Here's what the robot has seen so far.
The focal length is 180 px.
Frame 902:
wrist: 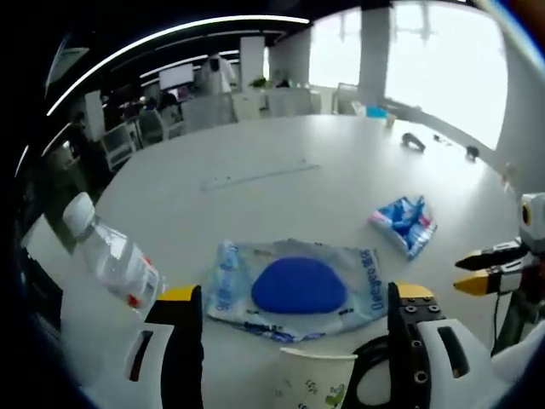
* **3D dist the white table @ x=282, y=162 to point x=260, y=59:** 5.523 metres.
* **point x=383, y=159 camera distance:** 0.511 metres.
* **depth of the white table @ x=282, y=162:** 0.467 metres.
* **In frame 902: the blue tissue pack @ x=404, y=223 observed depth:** 0.254 metres.
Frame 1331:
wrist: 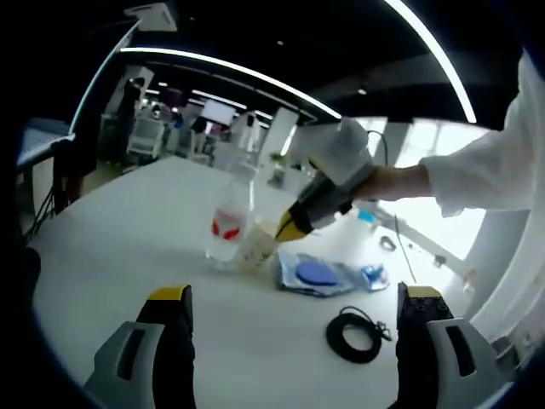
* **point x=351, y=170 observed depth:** 0.205 metres.
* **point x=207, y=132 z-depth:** 2.922 metres.
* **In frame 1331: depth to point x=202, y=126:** 2.569 metres.
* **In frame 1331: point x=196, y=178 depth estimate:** 0.689 metres.
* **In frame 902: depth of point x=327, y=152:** 0.521 metres.
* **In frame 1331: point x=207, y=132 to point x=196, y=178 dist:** 2.831 metres.
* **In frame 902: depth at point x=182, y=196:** 0.356 metres.
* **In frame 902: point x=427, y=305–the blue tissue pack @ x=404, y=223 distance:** 0.225 metres.
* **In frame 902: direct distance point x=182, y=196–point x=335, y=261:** 0.343 metres.
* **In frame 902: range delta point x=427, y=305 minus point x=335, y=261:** -0.164 metres.
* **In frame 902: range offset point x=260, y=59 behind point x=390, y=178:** 3.460 metres.
